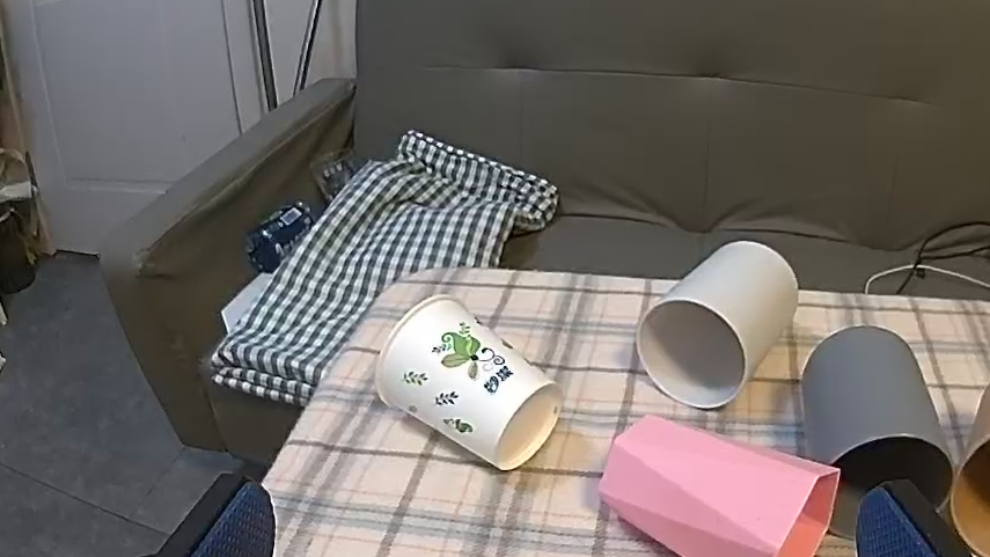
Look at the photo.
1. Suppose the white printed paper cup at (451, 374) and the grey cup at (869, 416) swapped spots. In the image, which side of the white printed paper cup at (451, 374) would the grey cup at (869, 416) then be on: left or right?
left
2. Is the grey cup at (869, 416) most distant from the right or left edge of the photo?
left
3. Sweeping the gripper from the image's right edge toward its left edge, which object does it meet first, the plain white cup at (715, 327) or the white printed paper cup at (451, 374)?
the plain white cup
